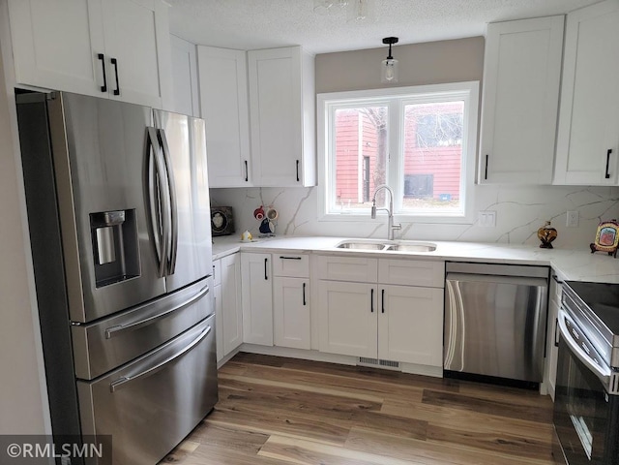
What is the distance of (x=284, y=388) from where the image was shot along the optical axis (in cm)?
279

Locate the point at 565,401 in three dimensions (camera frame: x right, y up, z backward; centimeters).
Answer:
(114, -75, -183)

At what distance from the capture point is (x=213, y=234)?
3.62m

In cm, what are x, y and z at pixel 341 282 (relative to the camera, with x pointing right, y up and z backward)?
(24, -36, -299)

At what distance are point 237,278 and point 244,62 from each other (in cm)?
169

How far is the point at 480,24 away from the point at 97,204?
8.55ft

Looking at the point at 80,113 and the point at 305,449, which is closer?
the point at 80,113

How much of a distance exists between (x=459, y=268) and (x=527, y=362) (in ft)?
2.38

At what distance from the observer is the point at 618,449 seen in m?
1.37

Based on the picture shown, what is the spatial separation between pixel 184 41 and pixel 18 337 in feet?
7.29

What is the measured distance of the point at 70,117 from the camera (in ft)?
5.01

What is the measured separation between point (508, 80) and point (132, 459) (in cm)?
308

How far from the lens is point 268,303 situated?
3.18 m

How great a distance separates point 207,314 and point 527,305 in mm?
1977

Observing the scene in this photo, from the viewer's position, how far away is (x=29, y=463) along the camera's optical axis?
5.60 feet

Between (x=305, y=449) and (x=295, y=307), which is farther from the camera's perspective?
(x=295, y=307)

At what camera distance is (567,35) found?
8.38 feet

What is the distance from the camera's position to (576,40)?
2508 millimetres

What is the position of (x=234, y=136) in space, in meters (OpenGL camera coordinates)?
(-0.60, 0.77, -3.27)

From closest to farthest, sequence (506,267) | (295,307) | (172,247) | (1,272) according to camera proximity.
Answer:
(1,272)
(172,247)
(506,267)
(295,307)

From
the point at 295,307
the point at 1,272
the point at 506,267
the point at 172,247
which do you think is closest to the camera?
the point at 1,272

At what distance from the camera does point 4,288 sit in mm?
1574
